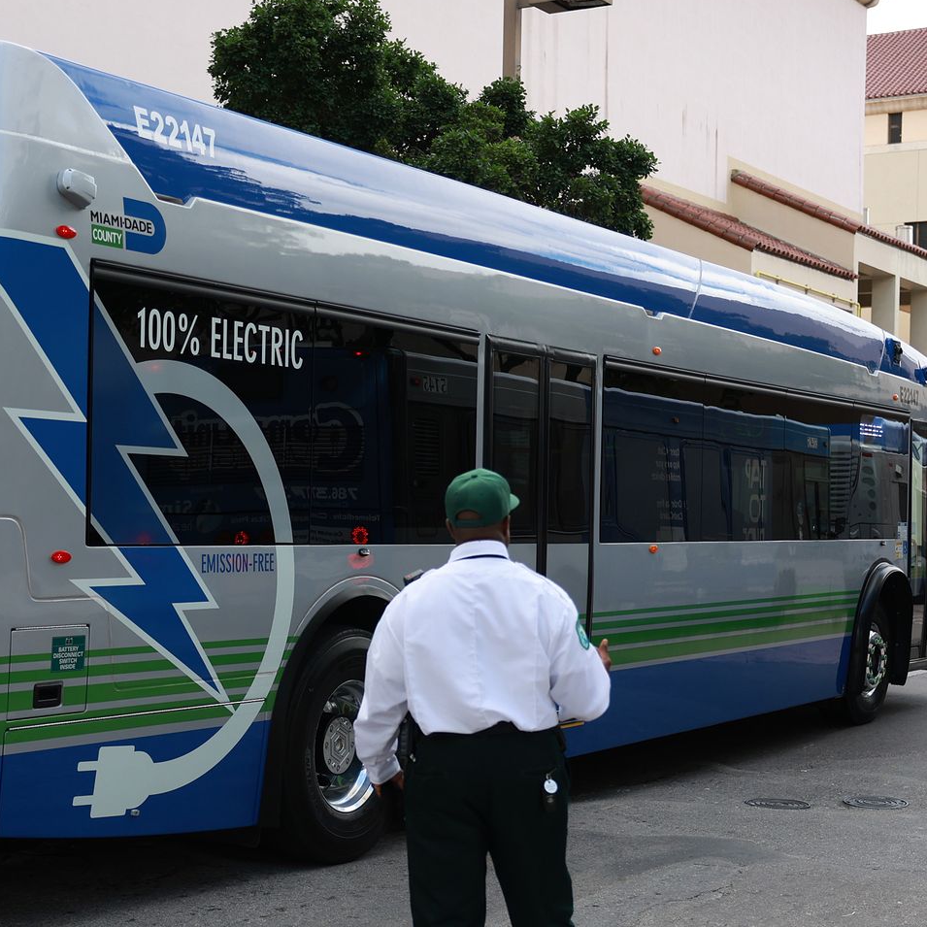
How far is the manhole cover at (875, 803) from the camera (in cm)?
910.9
